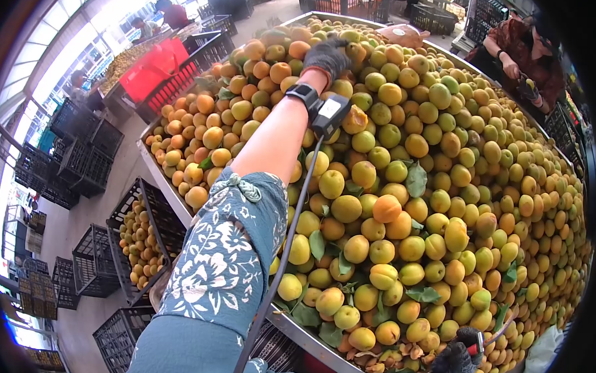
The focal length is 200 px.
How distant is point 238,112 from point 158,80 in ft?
1.259

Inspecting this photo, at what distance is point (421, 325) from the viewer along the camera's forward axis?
212mm

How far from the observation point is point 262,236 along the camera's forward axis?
0.175m

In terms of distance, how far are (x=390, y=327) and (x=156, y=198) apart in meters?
0.973

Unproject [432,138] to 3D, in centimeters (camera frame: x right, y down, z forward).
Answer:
(26.6, -9.7, 32.8)

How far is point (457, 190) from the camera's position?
0.322 m

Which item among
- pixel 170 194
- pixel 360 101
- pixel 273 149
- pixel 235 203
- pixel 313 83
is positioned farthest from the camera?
pixel 170 194

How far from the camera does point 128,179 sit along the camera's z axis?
1.114 meters

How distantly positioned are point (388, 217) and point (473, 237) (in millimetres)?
226

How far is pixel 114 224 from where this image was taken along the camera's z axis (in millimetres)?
671

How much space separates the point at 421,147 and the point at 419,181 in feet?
0.223

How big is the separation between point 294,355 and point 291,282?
15.2cm

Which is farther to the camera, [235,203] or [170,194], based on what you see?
[170,194]

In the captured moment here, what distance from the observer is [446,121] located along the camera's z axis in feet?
1.003

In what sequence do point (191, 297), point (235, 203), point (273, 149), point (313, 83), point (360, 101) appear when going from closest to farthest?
point (191, 297), point (235, 203), point (273, 149), point (313, 83), point (360, 101)

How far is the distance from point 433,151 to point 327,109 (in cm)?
27.0

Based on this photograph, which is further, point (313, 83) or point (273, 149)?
point (313, 83)

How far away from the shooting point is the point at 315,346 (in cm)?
24.6

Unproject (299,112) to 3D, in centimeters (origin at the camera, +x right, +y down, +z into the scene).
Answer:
(0.2, -9.8, 25.6)

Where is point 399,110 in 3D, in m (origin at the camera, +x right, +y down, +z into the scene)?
(0.199, -0.150, 0.342)

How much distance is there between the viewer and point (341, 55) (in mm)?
301

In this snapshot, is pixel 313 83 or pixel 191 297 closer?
pixel 191 297

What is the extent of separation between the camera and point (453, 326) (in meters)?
0.198
